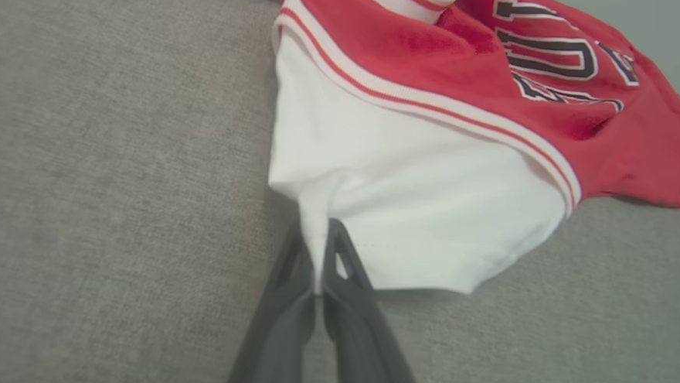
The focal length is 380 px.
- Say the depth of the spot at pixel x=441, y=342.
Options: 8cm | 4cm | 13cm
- 13cm
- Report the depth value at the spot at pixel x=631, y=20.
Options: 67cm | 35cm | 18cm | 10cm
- 67cm
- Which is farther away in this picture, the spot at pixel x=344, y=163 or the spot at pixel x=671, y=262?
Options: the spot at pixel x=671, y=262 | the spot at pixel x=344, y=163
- the spot at pixel x=671, y=262
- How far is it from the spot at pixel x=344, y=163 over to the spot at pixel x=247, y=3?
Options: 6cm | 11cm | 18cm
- 11cm
